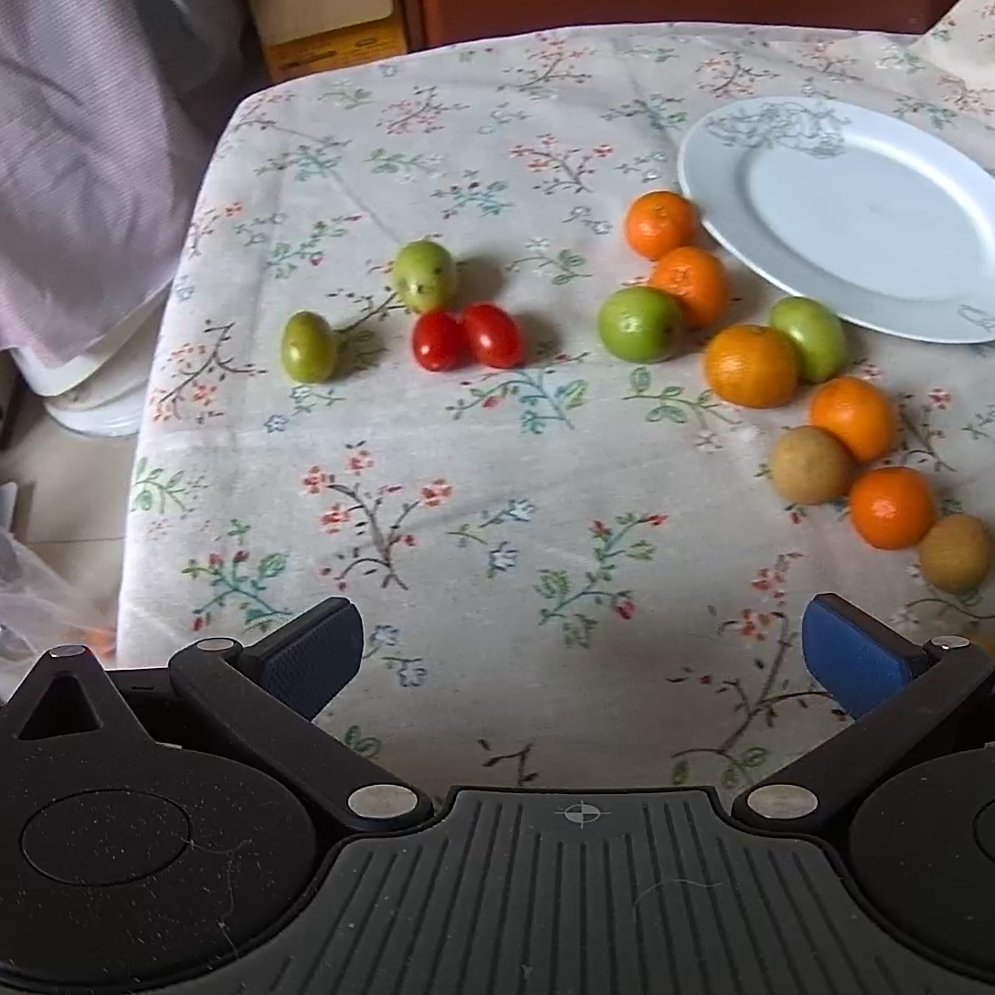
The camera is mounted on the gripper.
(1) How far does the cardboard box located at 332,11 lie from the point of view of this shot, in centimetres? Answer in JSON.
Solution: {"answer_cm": 46.4}
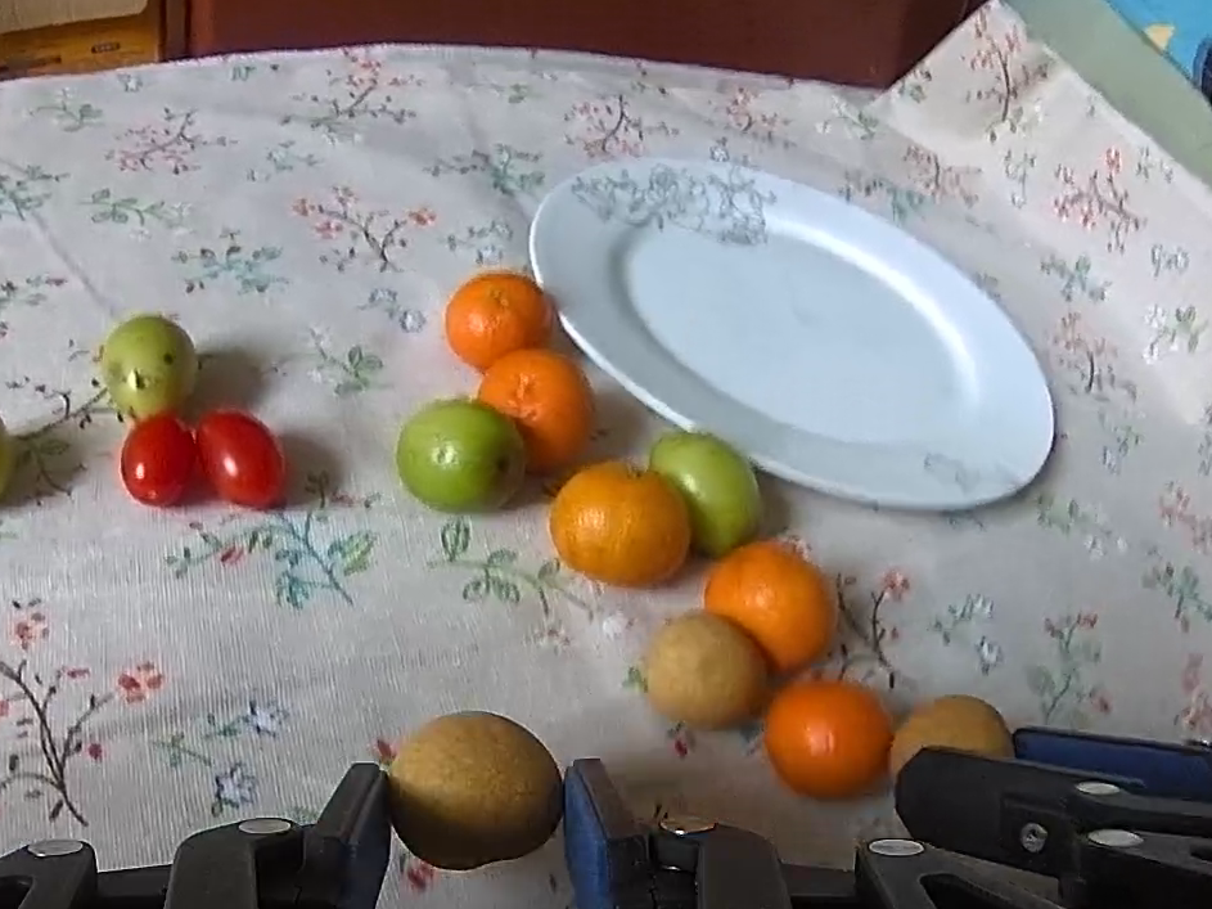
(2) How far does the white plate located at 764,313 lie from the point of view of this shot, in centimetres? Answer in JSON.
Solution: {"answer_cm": 33.5}
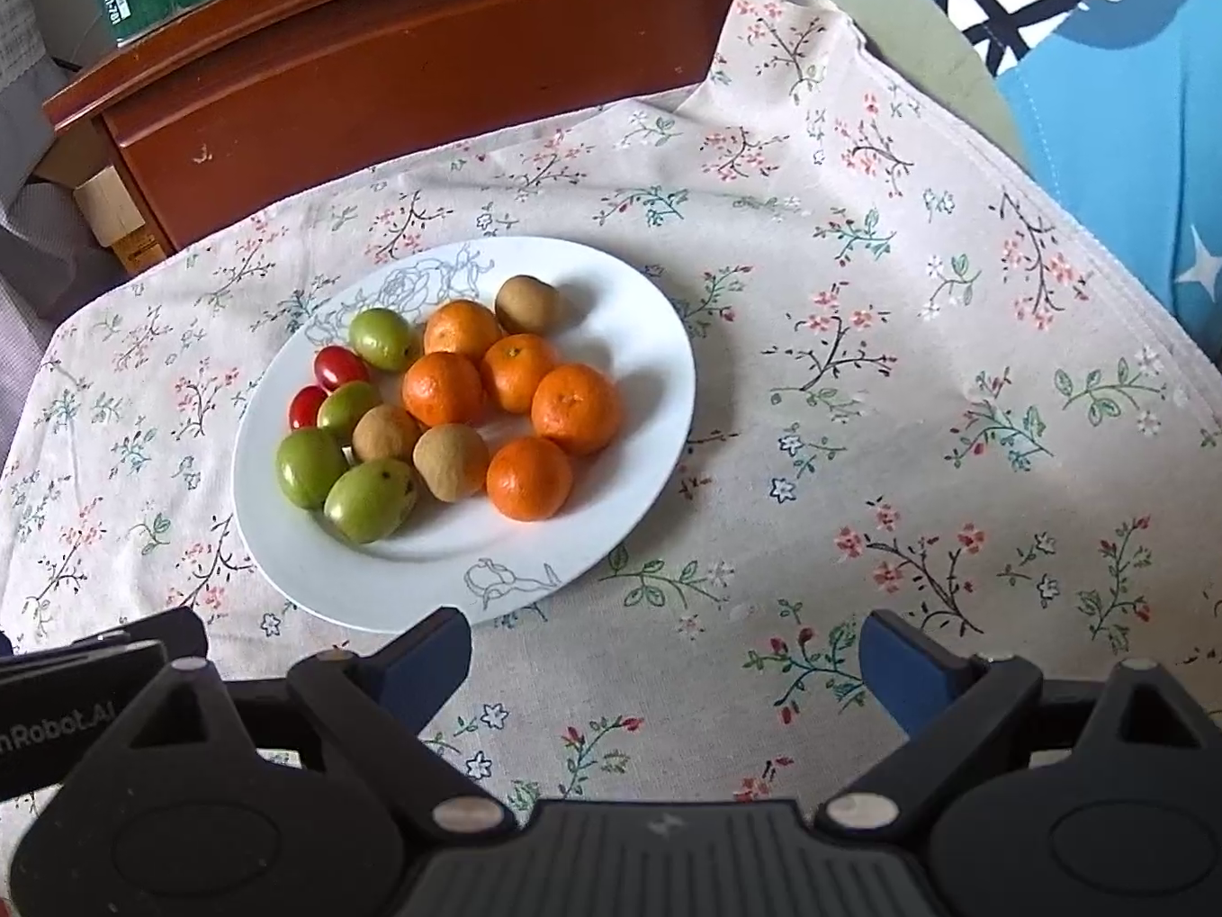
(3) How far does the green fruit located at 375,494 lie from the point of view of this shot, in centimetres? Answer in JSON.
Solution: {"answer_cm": 22.5}
